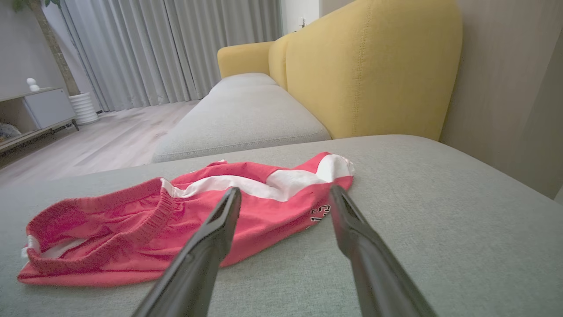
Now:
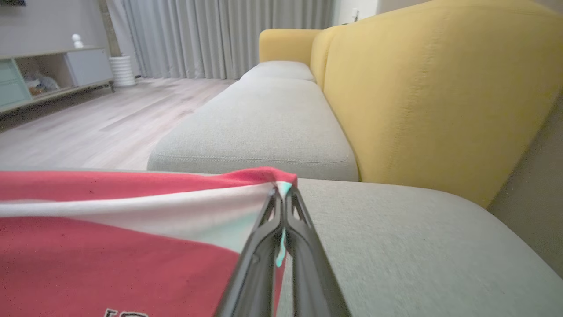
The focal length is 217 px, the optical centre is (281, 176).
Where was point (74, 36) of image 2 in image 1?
[28, 80]
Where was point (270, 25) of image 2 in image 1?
[225, 44]
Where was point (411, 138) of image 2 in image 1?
[365, 100]
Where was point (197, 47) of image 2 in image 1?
[156, 74]
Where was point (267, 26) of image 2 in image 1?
[222, 44]
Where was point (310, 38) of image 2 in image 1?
[265, 50]
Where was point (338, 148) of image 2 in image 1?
[313, 123]
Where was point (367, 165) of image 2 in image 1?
[337, 132]
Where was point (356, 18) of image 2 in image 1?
[303, 25]
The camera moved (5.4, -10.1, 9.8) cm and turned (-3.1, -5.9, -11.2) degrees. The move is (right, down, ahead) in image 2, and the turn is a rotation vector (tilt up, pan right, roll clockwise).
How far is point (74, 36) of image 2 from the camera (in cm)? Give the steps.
In image 1: (28, 80)
Lens distortion: too large to triangulate
Estimated depth ≈ 218.2 cm
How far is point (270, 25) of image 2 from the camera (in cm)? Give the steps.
In image 1: (225, 44)
Lens distortion: small
With the camera's turn undone = (225, 44) rotated by (3.1, 5.9, 11.2) degrees = (275, 23)
Shift in x = 275 - 270 = 5 px, too small to triangulate
Estimated depth ≈ 309.3 cm
